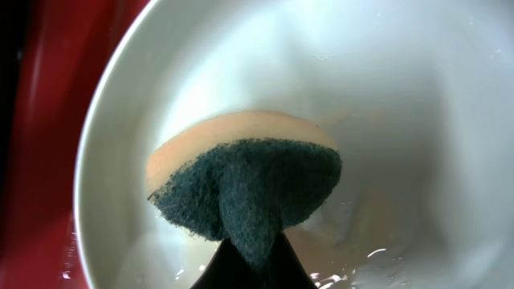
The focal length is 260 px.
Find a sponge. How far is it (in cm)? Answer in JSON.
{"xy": [245, 172], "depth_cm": 7.8}
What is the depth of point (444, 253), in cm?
10.8
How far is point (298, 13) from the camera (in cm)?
8.4
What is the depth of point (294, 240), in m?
0.100
